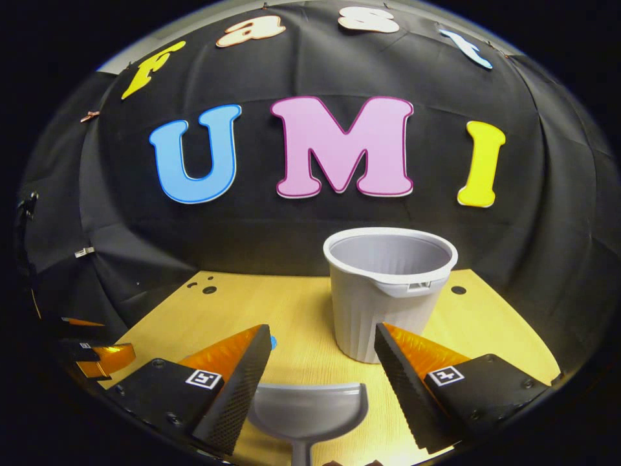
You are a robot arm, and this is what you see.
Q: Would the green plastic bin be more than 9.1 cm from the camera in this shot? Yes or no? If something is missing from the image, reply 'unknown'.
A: unknown
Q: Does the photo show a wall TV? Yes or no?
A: No.
Q: How far is the point at 438,142 from me, looking through this camera?
A: 42.7 cm.
Q: Does the camera see the bin from a shorter distance than the point at 400,164? Yes or no? If something is missing from the image, reply 'unknown'.
A: Yes.
